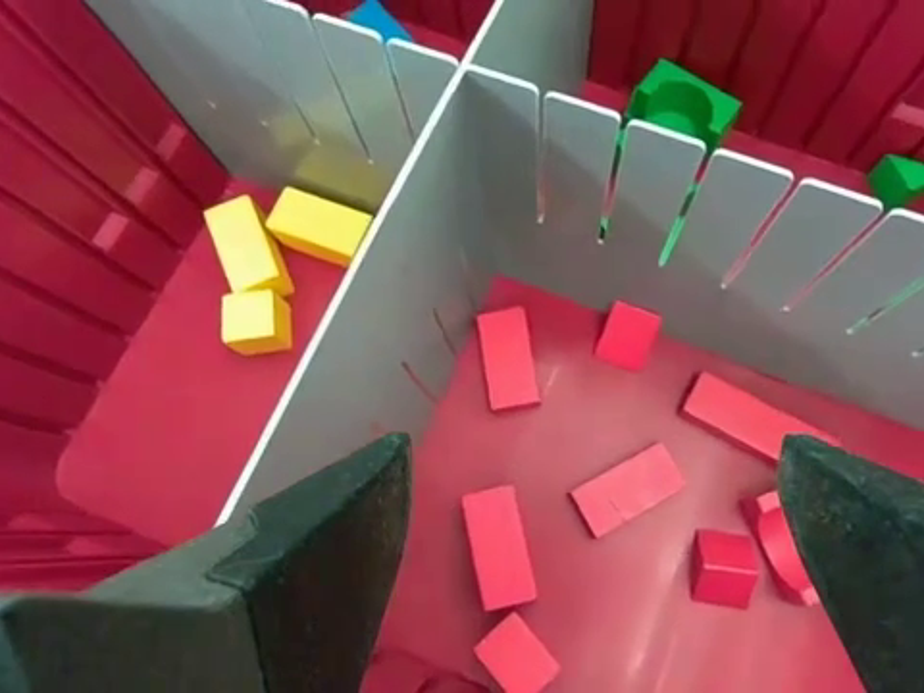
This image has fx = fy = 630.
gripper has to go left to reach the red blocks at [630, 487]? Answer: Nope
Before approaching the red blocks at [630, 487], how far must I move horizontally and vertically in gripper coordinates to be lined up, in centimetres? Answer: Right by 4 centimetres, down by 14 centimetres
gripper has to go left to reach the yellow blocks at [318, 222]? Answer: Yep
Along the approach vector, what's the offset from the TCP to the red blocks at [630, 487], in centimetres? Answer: 21 centimetres
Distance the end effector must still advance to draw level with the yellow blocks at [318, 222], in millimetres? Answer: 295 millimetres
